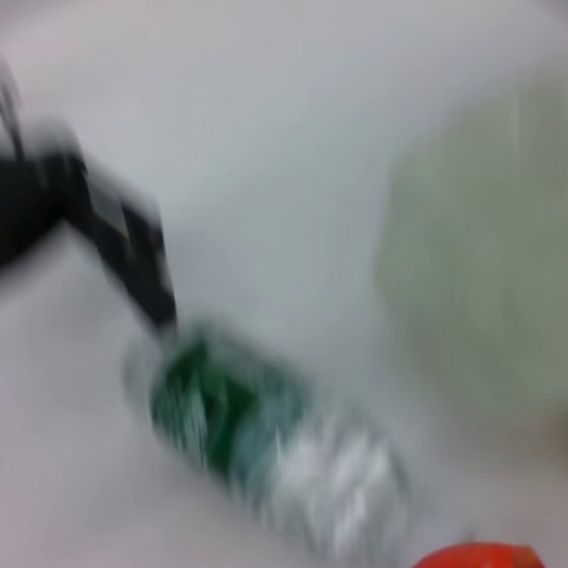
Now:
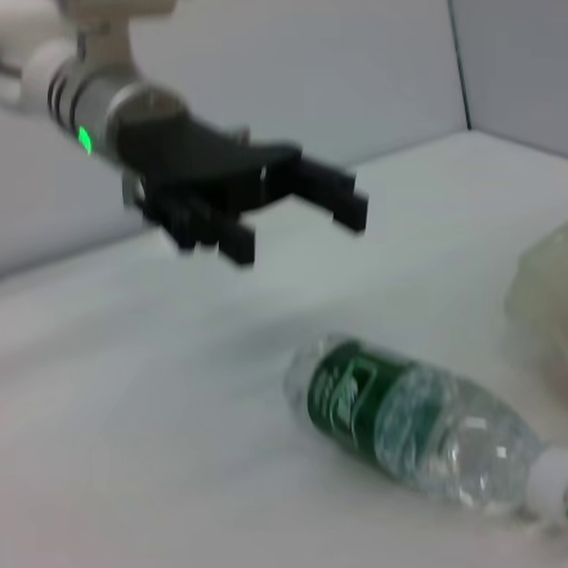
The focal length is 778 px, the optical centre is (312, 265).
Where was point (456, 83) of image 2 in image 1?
out of view
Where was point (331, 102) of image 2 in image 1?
out of view
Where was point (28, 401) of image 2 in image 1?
out of view
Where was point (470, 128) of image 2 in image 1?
out of view
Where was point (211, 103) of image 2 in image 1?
out of view
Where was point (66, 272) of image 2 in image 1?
out of view
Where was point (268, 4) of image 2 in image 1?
out of view
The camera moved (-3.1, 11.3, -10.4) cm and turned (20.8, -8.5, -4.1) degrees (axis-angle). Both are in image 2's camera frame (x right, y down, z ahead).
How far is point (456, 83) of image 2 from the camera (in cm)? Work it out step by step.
In image 1: out of view, so can't triangulate
Depth: about 95.1 cm
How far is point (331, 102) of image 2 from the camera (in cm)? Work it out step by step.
In image 1: out of view, so can't triangulate
Depth: about 91.6 cm
